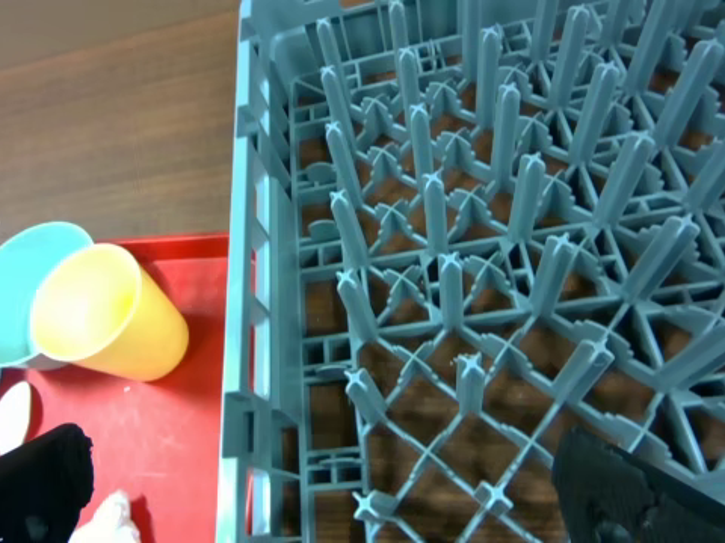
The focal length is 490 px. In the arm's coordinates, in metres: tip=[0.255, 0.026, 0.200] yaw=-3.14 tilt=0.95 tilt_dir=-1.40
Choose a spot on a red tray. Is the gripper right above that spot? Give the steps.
Red tray: at (150, 421)
Where the gripper would land: (407, 509)
Offset right in the image ~ -0.174 m
Offset up in the image ~ 0.056 m
Image right, in the arm's axes = (cos(yaw), sin(yaw)) = (cos(-3.14), sin(-3.14)) = (-1.000, -0.002)
Image up, in the arm's axes = (-sin(yaw), cos(yaw)) = (0.002, -1.000)
Move = offset right * image right + offset up * image up = -0.174 * (-1.000, -0.002) + 0.056 * (0.002, -1.000) = (0.174, -0.056) m
New position = tip + move = (0.255, 0.026) + (0.174, -0.056) = (0.429, -0.030) m
Distance to move = sqrt(0.174**2 + (-0.056)**2) = 0.183 m
Lined up (within 0.02 m)? 0.183 >= 0.02, so no
